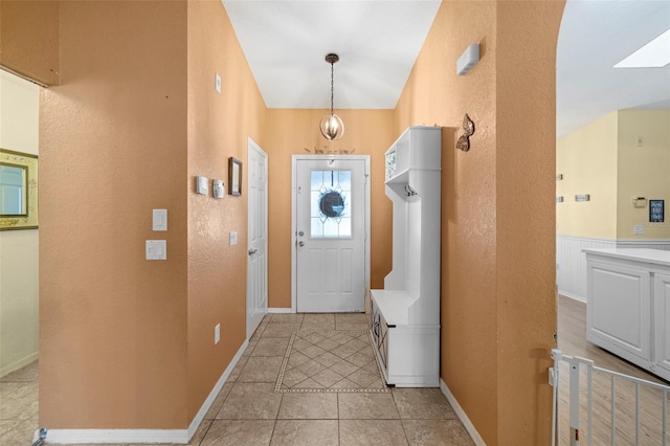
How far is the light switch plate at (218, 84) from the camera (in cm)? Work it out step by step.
Opposite edges: (218, 74), (218, 93)
Real size ≈ 14.4 cm
Size in the image = 93 - 74 = 19 px
Focal length ≈ 280 px
Distance from the camera = focal length · real size / size in the image = 280 · 14.4 / 19 = 212.2 cm
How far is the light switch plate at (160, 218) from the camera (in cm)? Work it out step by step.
Opposite edges: (159, 208), (159, 231)
Real size ≈ 12.8 cm
Size in the image = 231 - 208 = 23 px
Distance from the camera = focal length · real size / size in the image = 280 · 12.8 / 23 = 155.8 cm
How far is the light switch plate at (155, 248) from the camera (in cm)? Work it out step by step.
Opposite edges: (145, 250), (166, 250)
Real size ≈ 12.4 cm
Size in the image = 166 - 145 = 21 px
Distance from the camera = focal length · real size / size in the image = 280 · 12.4 / 21 = 165.3 cm
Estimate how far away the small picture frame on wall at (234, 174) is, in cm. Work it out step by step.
Opposite edges: (235, 157), (235, 196)
Real size ≈ 33.1 cm
Size in the image = 196 - 157 = 39 px
Distance from the camera = focal length · real size / size in the image = 280 · 33.1 / 39 = 237.6 cm
